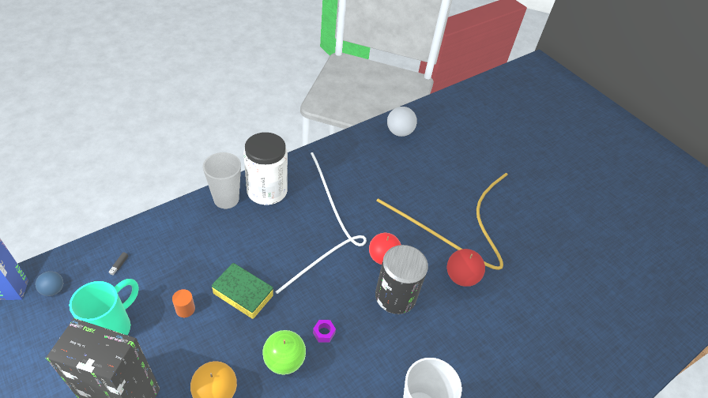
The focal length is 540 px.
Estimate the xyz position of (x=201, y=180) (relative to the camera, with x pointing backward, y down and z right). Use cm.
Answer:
(-233.1, -8.0, -65.7)

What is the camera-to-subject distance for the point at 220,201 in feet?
3.398

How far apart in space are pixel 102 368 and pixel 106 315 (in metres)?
0.149

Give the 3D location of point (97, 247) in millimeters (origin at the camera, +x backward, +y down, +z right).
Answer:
(-971, 87, -459)

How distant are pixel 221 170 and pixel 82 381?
46.3 cm

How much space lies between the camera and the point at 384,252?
0.966 m

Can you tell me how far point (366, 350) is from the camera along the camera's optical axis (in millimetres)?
893

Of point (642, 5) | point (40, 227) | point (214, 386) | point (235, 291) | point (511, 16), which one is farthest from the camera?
point (511, 16)

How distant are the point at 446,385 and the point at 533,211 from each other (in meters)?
0.473

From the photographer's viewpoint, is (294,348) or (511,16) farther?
(511,16)

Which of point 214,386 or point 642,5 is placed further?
point 642,5

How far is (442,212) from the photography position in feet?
3.615

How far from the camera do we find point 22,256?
2.012 m

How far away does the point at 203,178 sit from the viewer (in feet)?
7.672

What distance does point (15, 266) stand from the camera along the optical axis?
871mm

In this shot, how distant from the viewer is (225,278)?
0.923 m

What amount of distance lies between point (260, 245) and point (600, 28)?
99.9 centimetres
